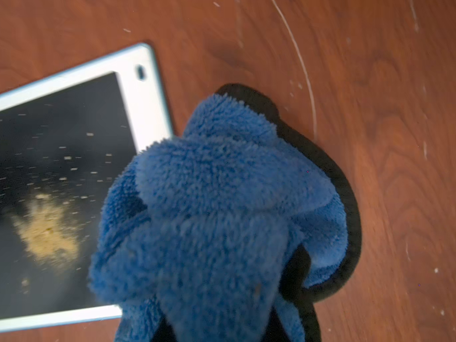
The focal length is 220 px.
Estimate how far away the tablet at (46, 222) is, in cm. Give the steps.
Real span ≈ 18.8 cm
Edge pixels: (29, 84), (59, 324)
Span in pixels = √((59 - 29)² + (324 - 84)²) = 242 px
Depth = focal length × real span / span in pixels = 220 × 18.8 / 242 = 17.1 cm
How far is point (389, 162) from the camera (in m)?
0.146
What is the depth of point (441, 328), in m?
0.152
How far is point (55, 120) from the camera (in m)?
0.172
